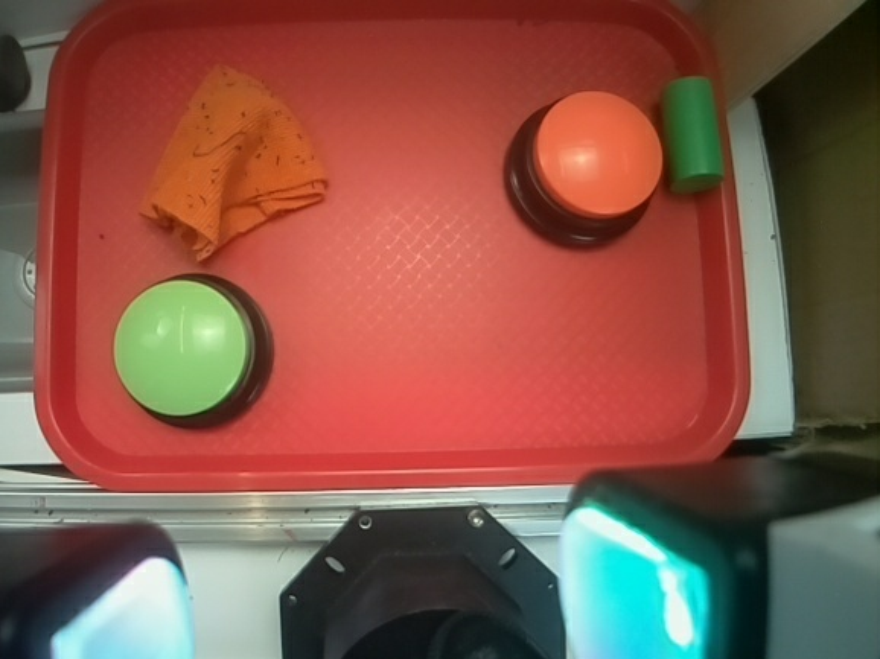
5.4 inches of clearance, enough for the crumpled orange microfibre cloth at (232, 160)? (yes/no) Yes.
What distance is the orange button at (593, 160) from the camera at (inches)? 10.5 inches.
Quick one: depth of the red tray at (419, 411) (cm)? 29.7 centimeters.
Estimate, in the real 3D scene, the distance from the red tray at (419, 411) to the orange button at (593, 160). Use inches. 6.7 inches.
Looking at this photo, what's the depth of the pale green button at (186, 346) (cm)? 26.1 centimeters.
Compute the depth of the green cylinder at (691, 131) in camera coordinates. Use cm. 28.1 centimeters.
